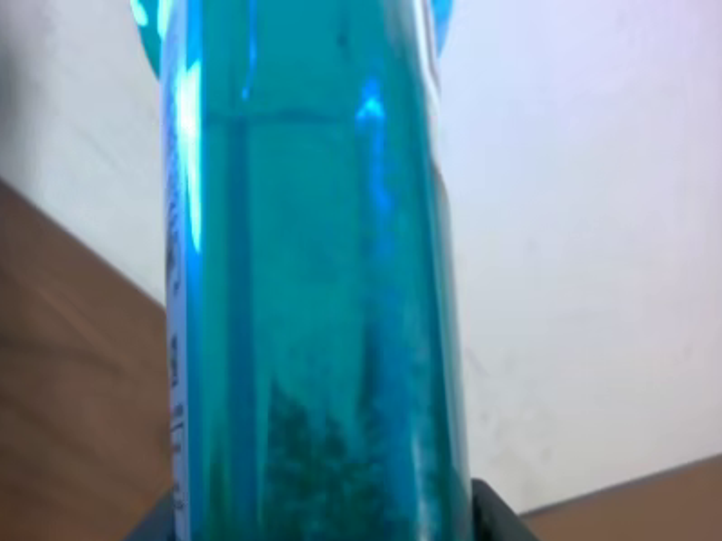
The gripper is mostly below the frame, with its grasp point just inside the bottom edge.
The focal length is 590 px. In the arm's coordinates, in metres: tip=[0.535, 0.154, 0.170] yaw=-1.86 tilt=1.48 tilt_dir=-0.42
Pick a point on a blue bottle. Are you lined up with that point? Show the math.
Blue bottle: at (323, 487)
Where the gripper would land if lowered straight down: below the picture
Error right in the picture: about -0.028 m
Error up in the picture: about -0.018 m (measured parallel to the ground, though from here the point appears above the landing spot)
Picture right, in the arm's axes = (cos(yaw), sin(yaw)) = (cos(-1.86), sin(-1.86)) = (-0.285, -0.958)
Picture up, in the arm's axes = (-sin(yaw), cos(yaw)) = (0.958, -0.285)
Move = error right * picture right + error up * picture up = -0.028 * (-0.285, -0.958) + (-0.018) * (0.958, -0.285) = (-0.009, 0.032) m
New position = tip + move = (0.535, 0.154) + (-0.009, 0.032) = (0.526, 0.186) m
Distance to move = sqrt((-0.009)^2 + 0.032^2) = 0.033 m
Lined up (within 0.02 m)? 0.033 >= 0.02, so no
